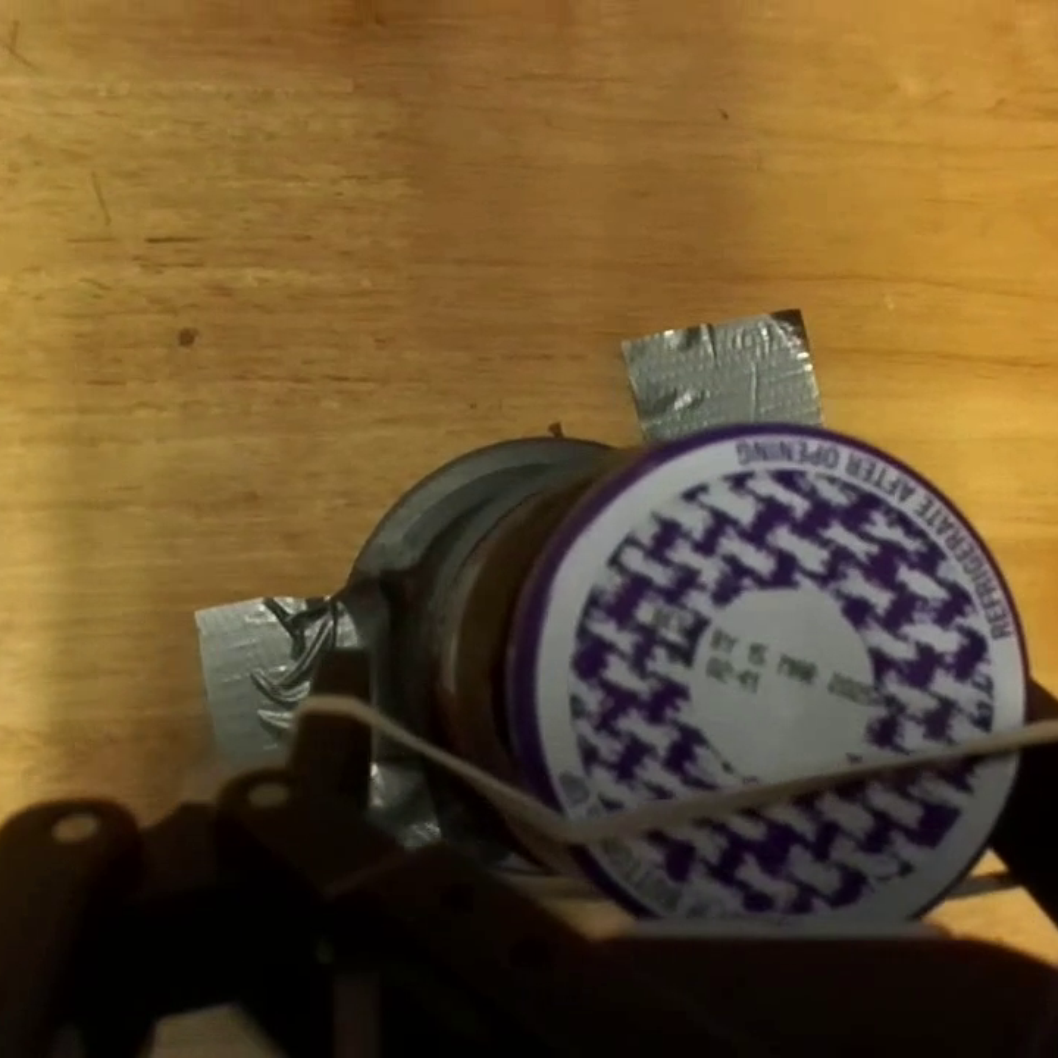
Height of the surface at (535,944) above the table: 17.9 cm
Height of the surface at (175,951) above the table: 15.0 cm
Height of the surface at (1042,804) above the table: 13.9 cm
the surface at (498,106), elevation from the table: 0.0 cm
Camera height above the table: 26.3 cm
